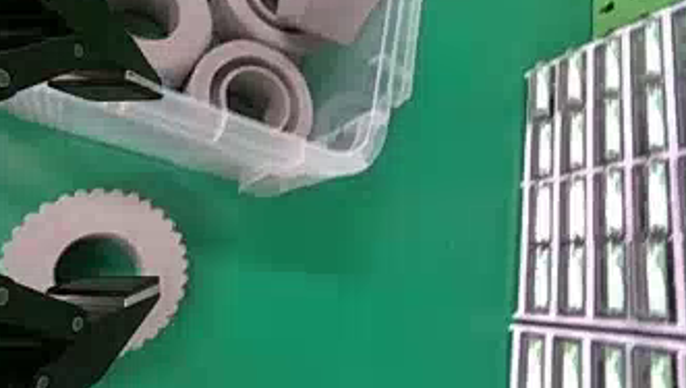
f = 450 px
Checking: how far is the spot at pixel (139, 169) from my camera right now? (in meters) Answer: 0.349 meters.
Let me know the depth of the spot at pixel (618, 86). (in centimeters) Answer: 47.9 centimeters.
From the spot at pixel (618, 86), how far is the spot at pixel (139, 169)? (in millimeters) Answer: 487 millimeters.
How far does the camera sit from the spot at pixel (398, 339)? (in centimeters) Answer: 44.0 centimeters.
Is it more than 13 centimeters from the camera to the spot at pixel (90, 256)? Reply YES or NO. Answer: YES.
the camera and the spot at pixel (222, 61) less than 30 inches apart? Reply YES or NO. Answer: YES.
